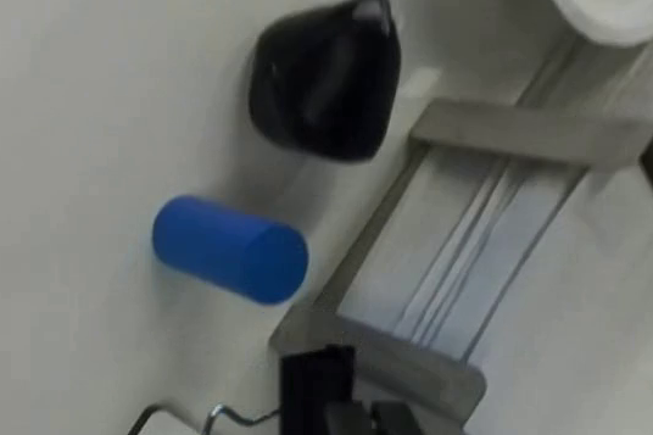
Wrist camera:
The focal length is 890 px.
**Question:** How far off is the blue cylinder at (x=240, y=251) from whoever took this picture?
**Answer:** 0.30 meters.

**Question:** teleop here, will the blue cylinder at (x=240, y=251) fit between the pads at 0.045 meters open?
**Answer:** Yes.

